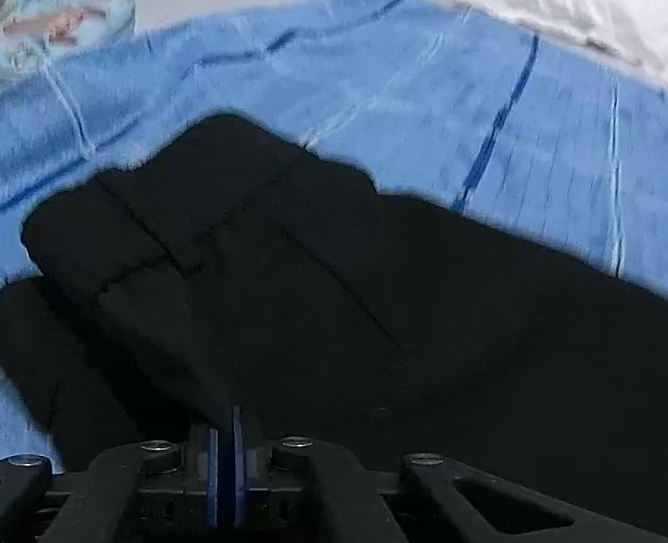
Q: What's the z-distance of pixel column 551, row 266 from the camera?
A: 24.3 cm
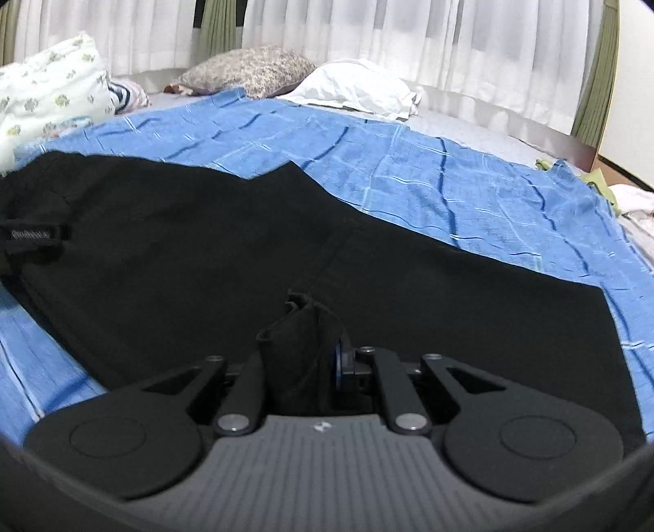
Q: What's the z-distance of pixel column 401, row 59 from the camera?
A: 134.5 cm
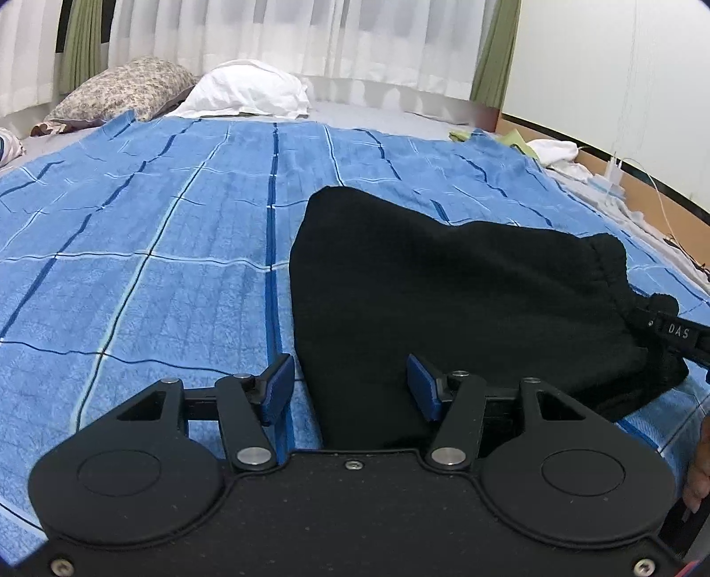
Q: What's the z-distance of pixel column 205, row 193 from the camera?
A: 34.7 cm
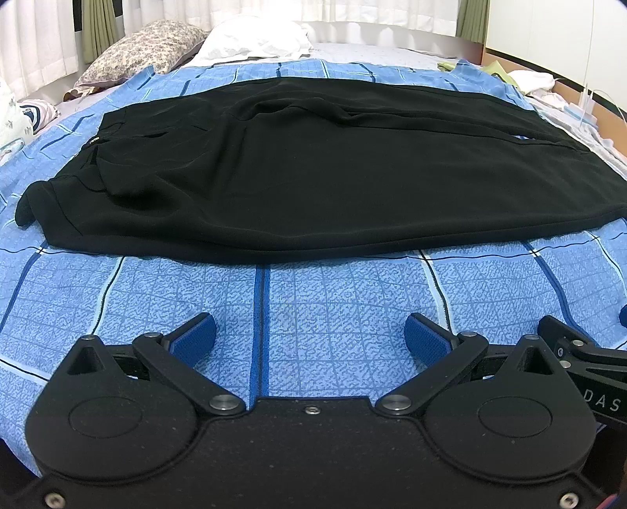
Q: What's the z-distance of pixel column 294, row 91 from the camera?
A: 38.2 cm
